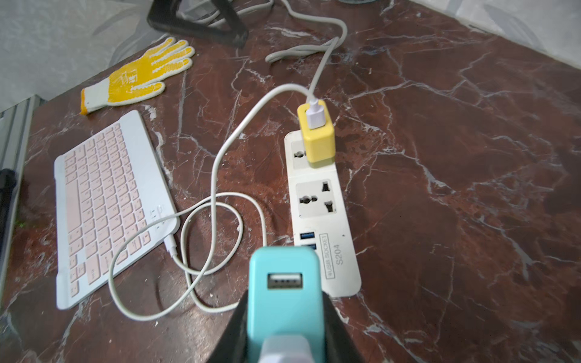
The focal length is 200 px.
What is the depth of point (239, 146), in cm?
27.8
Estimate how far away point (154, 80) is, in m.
0.379
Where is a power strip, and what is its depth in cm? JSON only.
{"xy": [317, 200], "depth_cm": 19.1}
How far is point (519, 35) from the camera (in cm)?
28.7
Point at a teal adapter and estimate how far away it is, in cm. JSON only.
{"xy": [284, 282], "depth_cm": 7.1}
